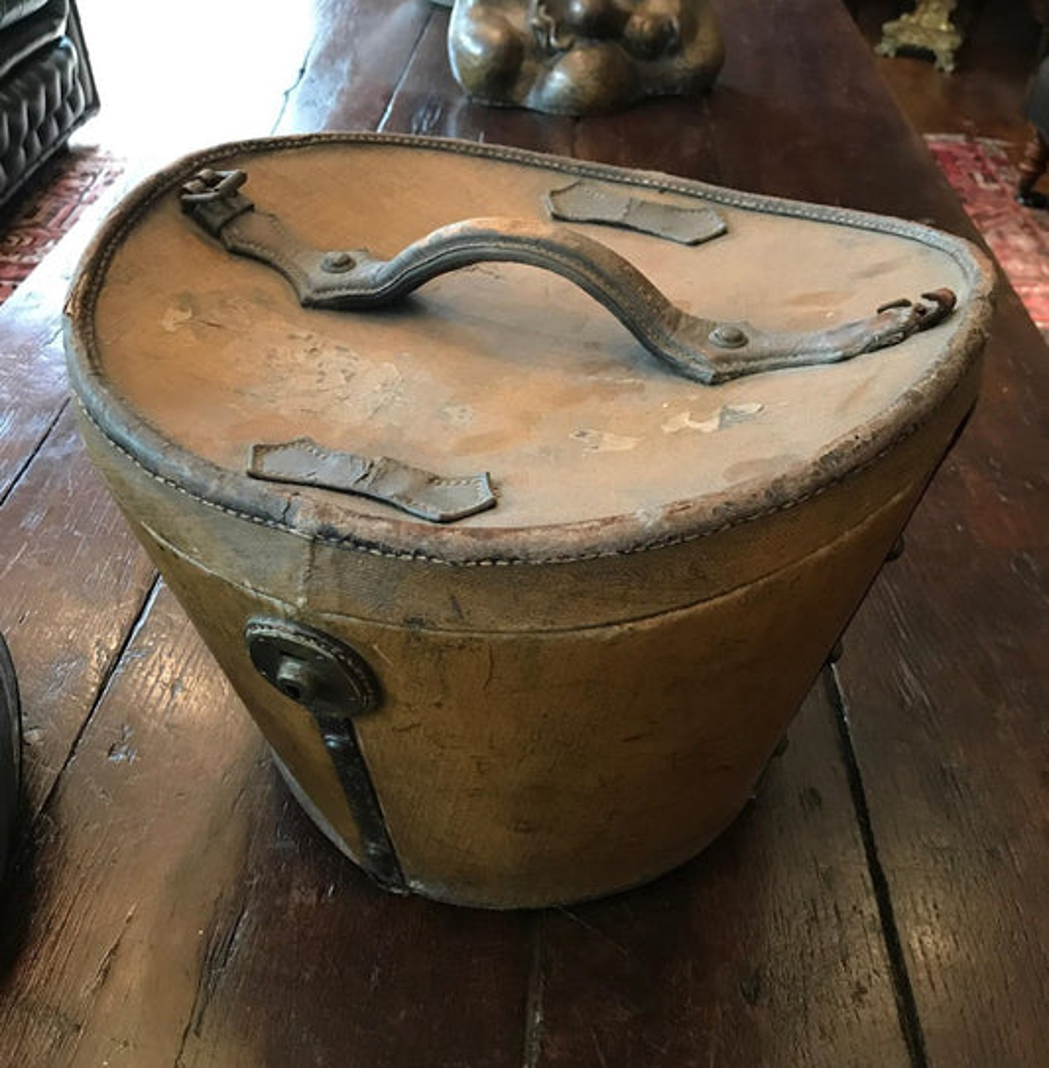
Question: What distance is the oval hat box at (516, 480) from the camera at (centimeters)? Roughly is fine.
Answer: I'd estimate 63 cm.

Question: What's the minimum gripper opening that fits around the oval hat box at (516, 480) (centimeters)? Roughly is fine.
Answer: 30 cm

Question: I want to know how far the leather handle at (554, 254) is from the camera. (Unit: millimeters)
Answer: Somewhere near 660 mm.

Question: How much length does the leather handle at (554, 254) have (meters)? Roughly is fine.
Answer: It's about 0.28 m long.

